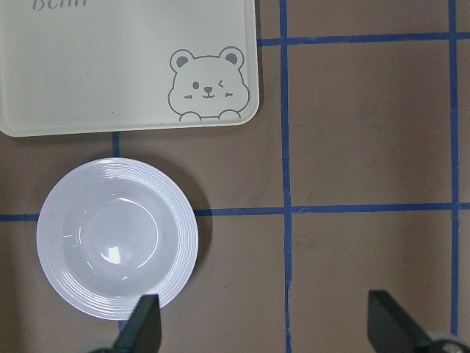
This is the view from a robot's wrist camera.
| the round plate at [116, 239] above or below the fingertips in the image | Above. |
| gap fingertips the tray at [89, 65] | 44 centimeters. |
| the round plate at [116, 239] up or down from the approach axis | Down. |
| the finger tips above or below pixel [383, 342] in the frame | Above. |
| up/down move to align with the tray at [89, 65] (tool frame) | Up: 18 centimeters. |
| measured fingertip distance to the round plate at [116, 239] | 38 centimeters. |
